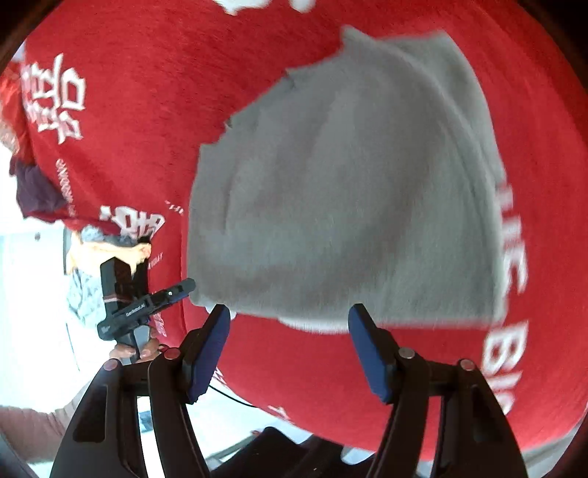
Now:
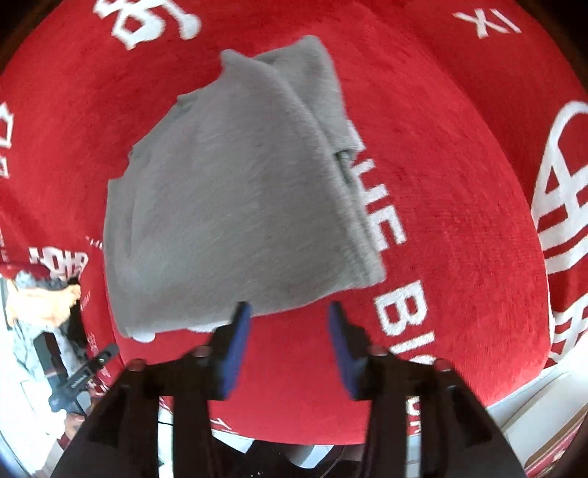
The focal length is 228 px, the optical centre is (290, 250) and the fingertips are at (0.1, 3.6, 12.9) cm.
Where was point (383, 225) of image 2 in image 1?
[513, 263]
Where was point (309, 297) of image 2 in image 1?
[430, 317]
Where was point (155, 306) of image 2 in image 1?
[246, 284]
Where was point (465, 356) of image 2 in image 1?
[535, 399]
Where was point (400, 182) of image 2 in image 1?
[533, 224]
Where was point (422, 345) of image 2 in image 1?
[509, 382]
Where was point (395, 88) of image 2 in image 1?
[532, 118]
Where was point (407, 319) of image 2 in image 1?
[506, 357]
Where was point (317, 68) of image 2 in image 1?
[462, 74]
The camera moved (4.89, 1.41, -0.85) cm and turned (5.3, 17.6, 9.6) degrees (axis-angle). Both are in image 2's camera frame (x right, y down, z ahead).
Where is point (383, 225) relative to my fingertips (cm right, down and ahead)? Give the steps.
Match in image 1: (513, 263)
Lens distortion: too large to triangulate
Estimated depth ≈ 13.9 cm
Right of the camera ≈ 6.1 cm
Down from the camera ≈ -1.7 cm
From the fingertips = (right, down, depth) - fingertips = (6.1, -1.7, 13.9) - (0.1, 3.6, 12.9) = (6.0, -5.3, 1.0) cm
Between the fingers? no
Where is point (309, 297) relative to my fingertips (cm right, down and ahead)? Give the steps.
Match in image 1: (430, 317)
Lens distortion: too large to triangulate
Estimated depth ≈ 15.2 cm
Right of the camera = (x - centre x) · depth / focal length = (309 - 290) · 15.2 / 228 = 1.3 cm
Down from the camera = (y - centre y) · depth / focal length = (297 - 250) · 15.2 / 228 = 3.1 cm
From the fingertips = (right, down, depth) - fingertips = (1.3, 3.1, 15.2) - (0.1, 3.6, 12.9) = (1.2, -0.5, 2.3) cm
Between the fingers? no
